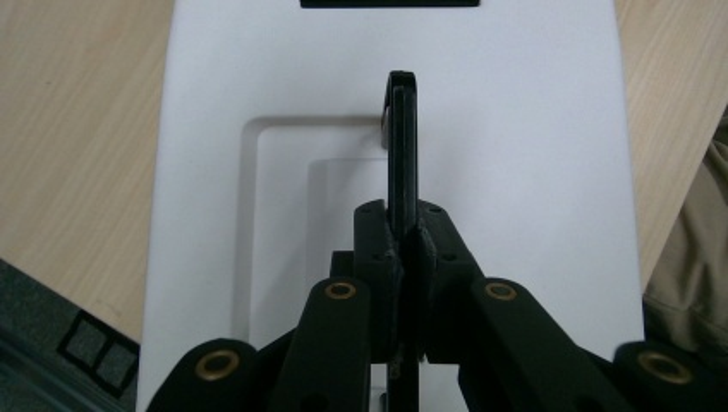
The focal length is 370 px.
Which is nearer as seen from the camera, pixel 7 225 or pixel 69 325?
pixel 7 225

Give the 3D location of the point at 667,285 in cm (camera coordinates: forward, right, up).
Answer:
(32.0, 26.2, -6.9)

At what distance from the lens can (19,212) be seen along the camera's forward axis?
26.9 centimetres

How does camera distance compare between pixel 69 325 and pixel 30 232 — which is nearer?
pixel 30 232

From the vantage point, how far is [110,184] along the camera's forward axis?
0.265m

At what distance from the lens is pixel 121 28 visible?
0.280m

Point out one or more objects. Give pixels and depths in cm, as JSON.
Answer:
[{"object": "thin black hinged handle", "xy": [400, 146], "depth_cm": 8.1}]

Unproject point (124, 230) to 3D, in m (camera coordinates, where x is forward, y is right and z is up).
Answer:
(0.260, -0.168, -0.017)

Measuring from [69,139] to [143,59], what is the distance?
0.264 ft

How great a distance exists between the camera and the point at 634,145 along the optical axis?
0.242 meters

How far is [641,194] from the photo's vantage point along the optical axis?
9.36 inches

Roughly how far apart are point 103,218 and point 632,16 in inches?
15.51

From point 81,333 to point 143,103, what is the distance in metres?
0.979

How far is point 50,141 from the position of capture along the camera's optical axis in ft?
0.897

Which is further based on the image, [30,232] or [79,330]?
[79,330]

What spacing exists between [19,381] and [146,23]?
1.153 m

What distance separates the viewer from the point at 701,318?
31.7 centimetres

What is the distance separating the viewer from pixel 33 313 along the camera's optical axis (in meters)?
0.975
